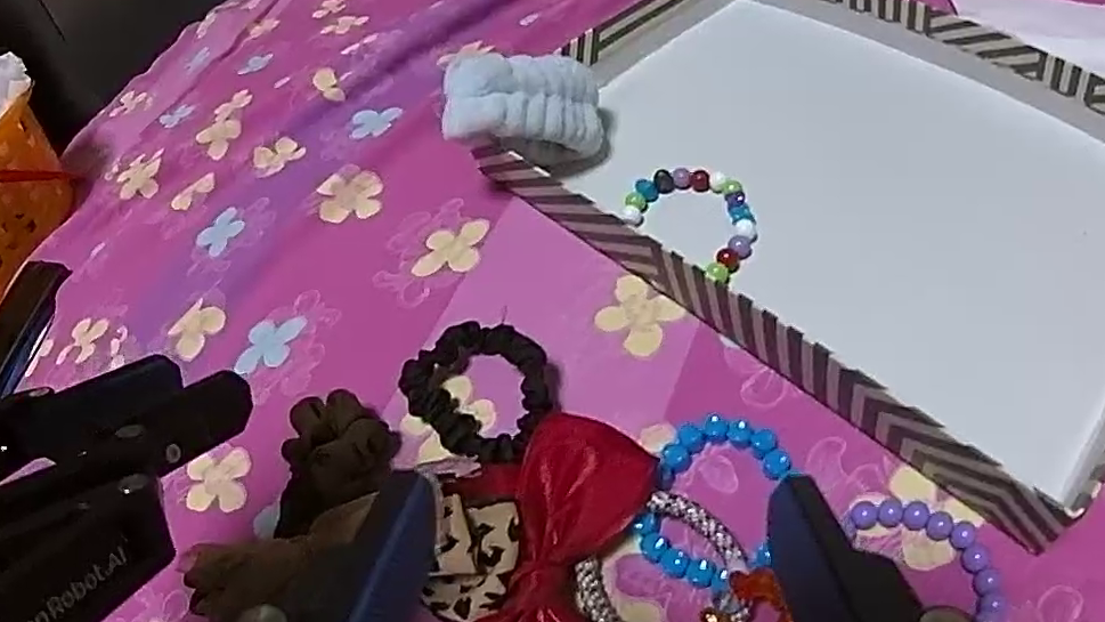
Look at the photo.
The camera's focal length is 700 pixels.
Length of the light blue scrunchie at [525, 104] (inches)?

3.3in

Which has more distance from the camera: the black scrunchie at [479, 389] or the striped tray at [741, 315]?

the black scrunchie

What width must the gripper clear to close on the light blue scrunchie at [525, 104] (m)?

0.052m

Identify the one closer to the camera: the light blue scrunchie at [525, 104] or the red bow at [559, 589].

the red bow

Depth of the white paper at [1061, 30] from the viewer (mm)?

354mm

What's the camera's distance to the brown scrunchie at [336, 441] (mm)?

258mm

